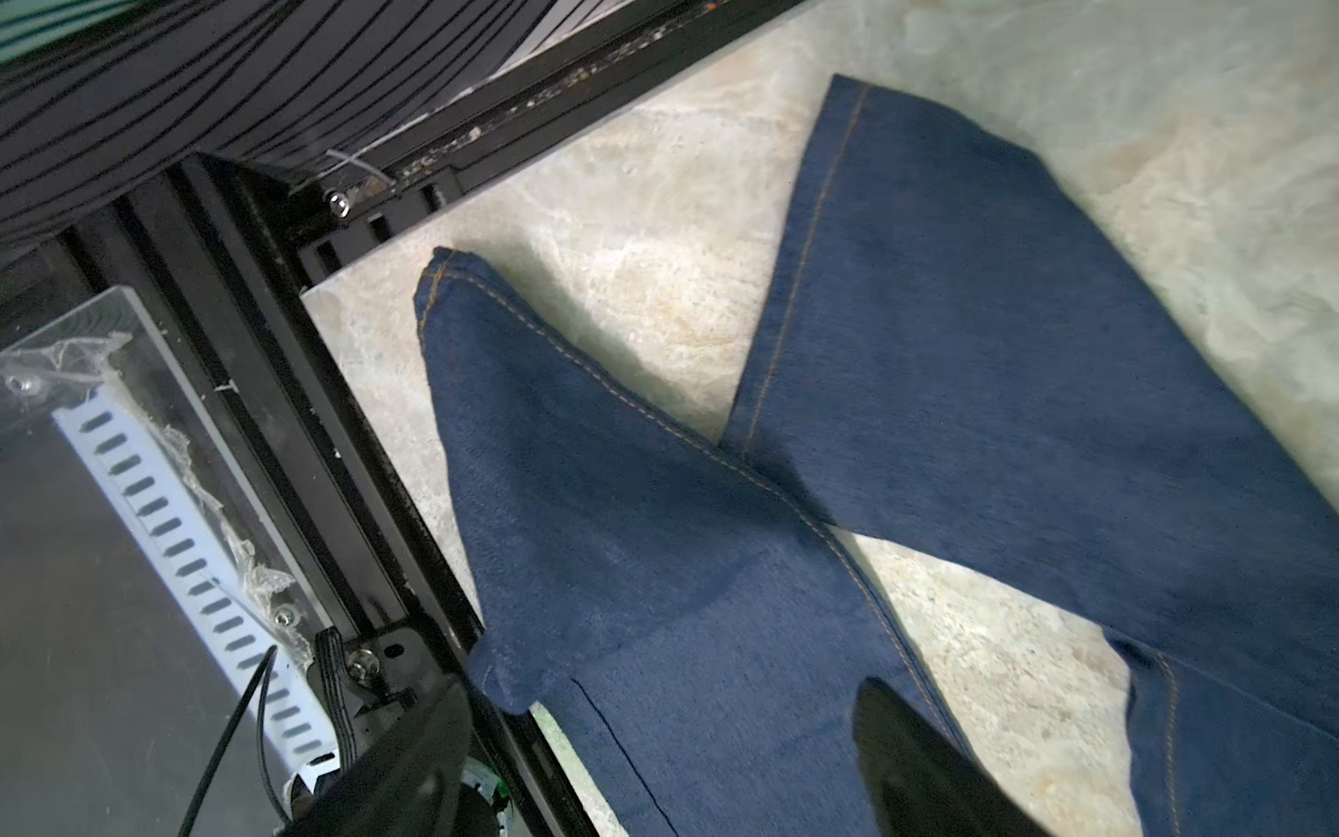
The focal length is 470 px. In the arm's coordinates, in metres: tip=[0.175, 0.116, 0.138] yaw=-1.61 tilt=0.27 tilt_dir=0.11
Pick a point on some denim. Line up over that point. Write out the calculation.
Denim: pixel (983, 408)
Where the gripper would land: (665, 485)
Gap right in the image ≈ 0.145 m
Gap up in the image ≈ 0.036 m
Image right, in the arm's axes = (cos(yaw), sin(yaw)) = (cos(-1.61), sin(-1.61)) = (-0.039, -0.999)
Image up, in the arm's axes = (-sin(yaw), cos(yaw)) = (0.999, -0.039)
Move = gap right × image right + gap up × image up = 0.145 × (-0.039, -0.999) + 0.036 × (0.999, -0.039) = (0.030, -0.146) m
Goal = tip + move = (0.175, 0.116) + (0.030, -0.146) = (0.205, -0.030) m
Distance to move = √(0.030² + (-0.146)²) = 0.149 m
Already lined up (within 0.02 m)? 0.149 ≥ 0.02, so no
